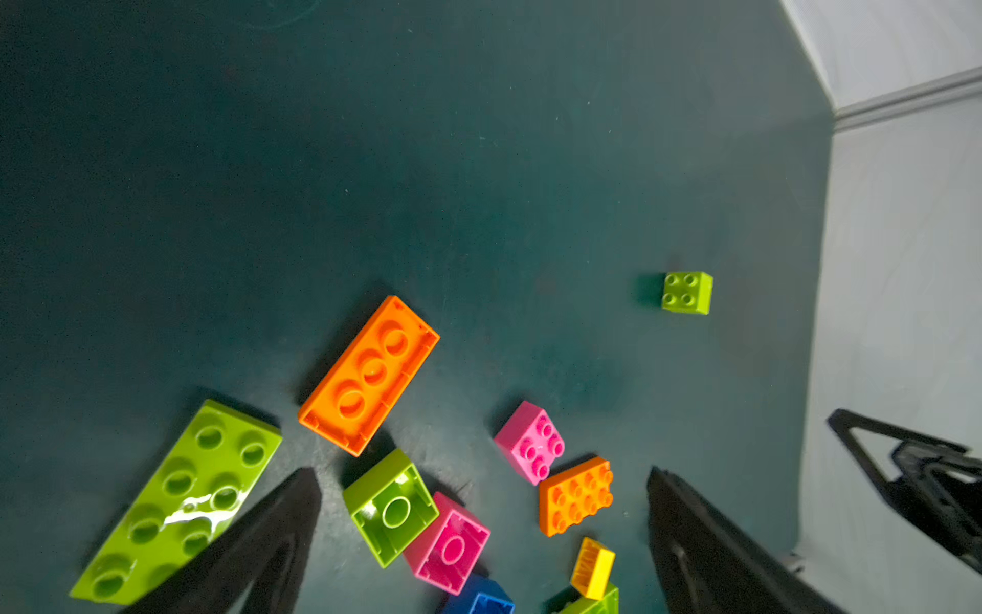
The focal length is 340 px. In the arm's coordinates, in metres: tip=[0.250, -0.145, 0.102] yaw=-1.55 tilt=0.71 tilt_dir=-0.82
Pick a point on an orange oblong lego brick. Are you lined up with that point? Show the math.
Orange oblong lego brick: pixel (356, 395)
Going straight down, the gripper lands at: (388, 404)
Gap right in the image ≈ -0.018 m
Gap up in the image ≈ 0.009 m
Image right, in the arm's axes = (cos(yaw), sin(yaw)) = (cos(-1.55), sin(-1.55)) = (0.021, -1.000)
Image up, in the arm's axes = (-sin(yaw), cos(yaw)) = (1.000, 0.021)
Move = gap right · image right + gap up · image up = -0.018 · (0.021, -1.000) + 0.009 · (1.000, 0.021) = (0.009, 0.018) m
Goal = tip + move = (0.250, -0.145) + (0.009, 0.018) = (0.259, -0.127) m
Length of the move = √(0.009² + 0.018²) = 0.02012 m
Lined up (within 0.02 m)? 0.02012 ≥ 0.02, so no
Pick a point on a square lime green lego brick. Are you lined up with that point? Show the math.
Square lime green lego brick: pixel (390, 506)
Going straight down, the gripper lands at: (388, 404)
Gap right in the image ≈ -0.003 m
Gap up in the image ≈ -0.042 m
Image right, in the arm's axes = (cos(yaw), sin(yaw)) = (cos(-1.55), sin(-1.55)) = (0.021, -1.000)
Image up, in the arm's axes = (-sin(yaw), cos(yaw)) = (1.000, 0.021)
Move = gap right · image right + gap up · image up = -0.003 · (0.021, -1.000) + (-0.042) · (1.000, 0.021) = (-0.042, 0.002) m
Goal = tip + move = (0.250, -0.145) + (-0.042, 0.002) = (0.208, -0.143) m
Length of the move = √((-0.042)² + 0.002²) = 0.042 m
Lined up (within 0.02 m)? 0.042 ≥ 0.02, so no
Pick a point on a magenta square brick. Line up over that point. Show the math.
Magenta square brick: pixel (441, 555)
Going straight down, the gripper lands at: (388, 404)
Gap right in the image ≈ 0.020 m
Gap up in the image ≈ -0.069 m
Image right, in the arm's axes = (cos(yaw), sin(yaw)) = (cos(-1.55), sin(-1.55)) = (0.021, -1.000)
Image up, in the arm's axes = (-sin(yaw), cos(yaw)) = (1.000, 0.021)
Move = gap right · image right + gap up · image up = 0.020 · (0.021, -1.000) + (-0.069) · (1.000, 0.021) = (-0.069, -0.021) m
Goal = tip + move = (0.250, -0.145) + (-0.069, -0.021) = (0.181, -0.166) m
Length of the move = √((-0.069)² + (-0.021)²) = 0.072 m
Lined up before the move (within 0.02 m)? 0.072 ≥ 0.02, so no
